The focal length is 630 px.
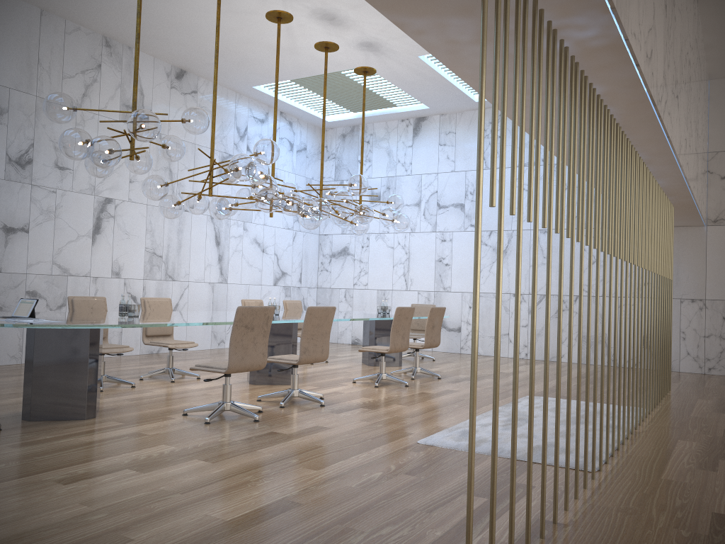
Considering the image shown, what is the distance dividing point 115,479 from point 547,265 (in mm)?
2712

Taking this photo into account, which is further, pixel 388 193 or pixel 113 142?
pixel 388 193

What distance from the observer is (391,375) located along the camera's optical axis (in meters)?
8.13

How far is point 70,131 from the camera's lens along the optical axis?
5.40 m

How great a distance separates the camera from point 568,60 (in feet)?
10.7

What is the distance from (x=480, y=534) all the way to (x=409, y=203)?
430 inches

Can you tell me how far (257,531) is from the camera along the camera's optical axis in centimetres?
294

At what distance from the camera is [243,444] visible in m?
4.59

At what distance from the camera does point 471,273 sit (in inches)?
502

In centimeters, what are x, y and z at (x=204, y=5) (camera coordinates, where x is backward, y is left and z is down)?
(-858, 216, -364)

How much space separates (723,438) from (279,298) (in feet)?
31.3

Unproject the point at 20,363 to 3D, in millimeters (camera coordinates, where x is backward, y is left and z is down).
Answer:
(-8686, 4726, 1268)

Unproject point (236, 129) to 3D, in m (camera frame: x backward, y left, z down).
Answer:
(-12.30, 2.48, -2.80)

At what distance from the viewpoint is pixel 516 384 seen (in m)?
2.59

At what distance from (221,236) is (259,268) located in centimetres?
128

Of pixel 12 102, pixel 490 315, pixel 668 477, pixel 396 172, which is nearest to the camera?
pixel 668 477

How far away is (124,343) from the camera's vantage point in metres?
10.1

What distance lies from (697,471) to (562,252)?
7.24 ft

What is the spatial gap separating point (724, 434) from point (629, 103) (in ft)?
10.5

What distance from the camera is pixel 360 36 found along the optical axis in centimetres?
943

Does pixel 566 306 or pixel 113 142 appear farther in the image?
pixel 566 306

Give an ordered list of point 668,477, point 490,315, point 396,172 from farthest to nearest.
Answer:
1. point 396,172
2. point 490,315
3. point 668,477

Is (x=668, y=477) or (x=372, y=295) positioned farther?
(x=372, y=295)
